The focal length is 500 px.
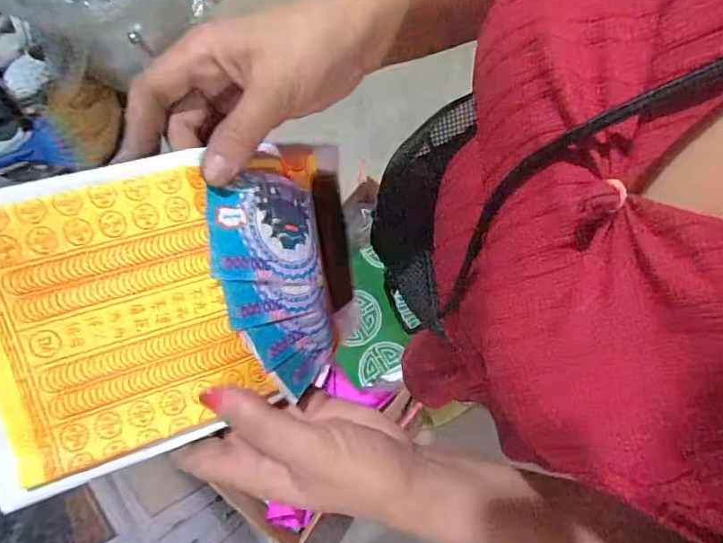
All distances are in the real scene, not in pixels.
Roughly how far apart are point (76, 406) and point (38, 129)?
145.7cm

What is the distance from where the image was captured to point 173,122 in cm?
27.1

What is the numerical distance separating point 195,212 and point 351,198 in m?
0.916

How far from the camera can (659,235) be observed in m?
0.153

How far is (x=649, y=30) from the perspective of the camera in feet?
0.544

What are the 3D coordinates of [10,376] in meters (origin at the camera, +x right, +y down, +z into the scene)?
(-0.158, 0.048, 0.239)

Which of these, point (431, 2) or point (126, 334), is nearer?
point (126, 334)

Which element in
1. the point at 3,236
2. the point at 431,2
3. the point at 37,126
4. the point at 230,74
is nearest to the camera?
the point at 3,236

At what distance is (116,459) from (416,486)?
0.148m

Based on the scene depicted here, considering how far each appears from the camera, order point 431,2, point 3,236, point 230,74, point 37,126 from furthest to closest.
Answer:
point 37,126
point 431,2
point 230,74
point 3,236

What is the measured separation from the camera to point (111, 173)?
9.79 inches

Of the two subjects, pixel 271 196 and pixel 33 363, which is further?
pixel 271 196

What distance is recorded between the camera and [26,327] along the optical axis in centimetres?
24.0

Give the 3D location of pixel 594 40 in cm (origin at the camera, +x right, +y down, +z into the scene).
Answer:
(8.7, -8.5, 18.1)

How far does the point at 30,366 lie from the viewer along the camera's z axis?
0.241m

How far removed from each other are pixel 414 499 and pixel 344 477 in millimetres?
43

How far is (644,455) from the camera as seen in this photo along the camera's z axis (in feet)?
0.567

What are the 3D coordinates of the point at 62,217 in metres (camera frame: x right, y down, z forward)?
(-0.136, -0.025, 0.240)

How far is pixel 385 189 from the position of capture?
0.460 m

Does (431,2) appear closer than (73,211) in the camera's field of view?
No

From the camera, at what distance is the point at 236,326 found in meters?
0.264

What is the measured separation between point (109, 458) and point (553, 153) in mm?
241

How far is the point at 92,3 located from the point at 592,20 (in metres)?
1.369
